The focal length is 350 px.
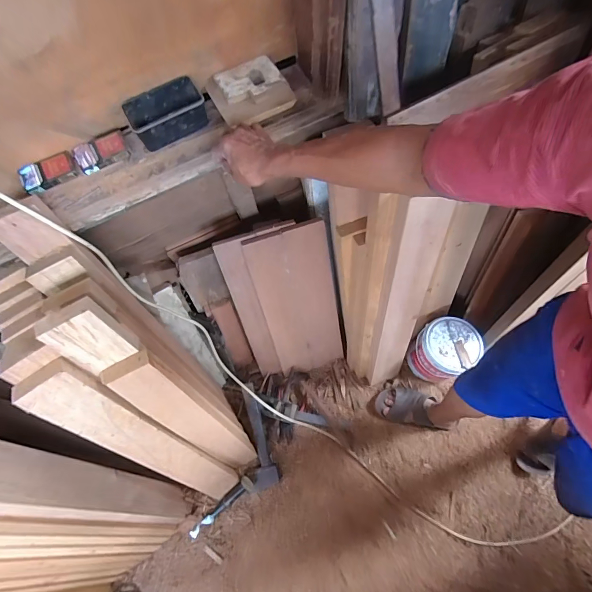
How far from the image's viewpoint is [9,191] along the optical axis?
2.141 feet

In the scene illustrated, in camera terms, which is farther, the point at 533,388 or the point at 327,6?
the point at 533,388

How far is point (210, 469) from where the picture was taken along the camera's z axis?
3.308 ft

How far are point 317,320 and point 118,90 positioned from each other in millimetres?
809

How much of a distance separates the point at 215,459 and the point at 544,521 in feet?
3.479

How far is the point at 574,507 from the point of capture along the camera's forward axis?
732 millimetres

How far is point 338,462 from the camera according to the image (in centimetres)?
116.0

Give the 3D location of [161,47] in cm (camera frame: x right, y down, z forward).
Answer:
(-23.4, -43.4, 61.5)

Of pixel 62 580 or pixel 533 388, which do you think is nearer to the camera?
pixel 533 388

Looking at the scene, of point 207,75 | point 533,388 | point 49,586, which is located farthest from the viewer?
point 49,586

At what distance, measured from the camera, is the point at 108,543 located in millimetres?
891

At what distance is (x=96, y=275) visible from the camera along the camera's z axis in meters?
0.699

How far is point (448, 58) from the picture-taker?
0.720 m

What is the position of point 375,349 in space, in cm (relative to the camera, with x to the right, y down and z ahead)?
(25.0, 16.8, 110.1)

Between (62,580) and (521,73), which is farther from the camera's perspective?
(62,580)

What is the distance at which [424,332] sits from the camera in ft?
3.720

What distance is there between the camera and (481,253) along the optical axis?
1.047m

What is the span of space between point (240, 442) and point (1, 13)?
1.037 m

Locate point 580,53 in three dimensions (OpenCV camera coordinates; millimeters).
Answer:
(546, -466, 675)

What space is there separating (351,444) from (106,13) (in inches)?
47.83

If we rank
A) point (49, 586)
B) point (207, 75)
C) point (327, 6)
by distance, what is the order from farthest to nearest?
point (49, 586) > point (207, 75) > point (327, 6)

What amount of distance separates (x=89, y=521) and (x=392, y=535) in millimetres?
879

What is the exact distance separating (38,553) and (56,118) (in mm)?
860
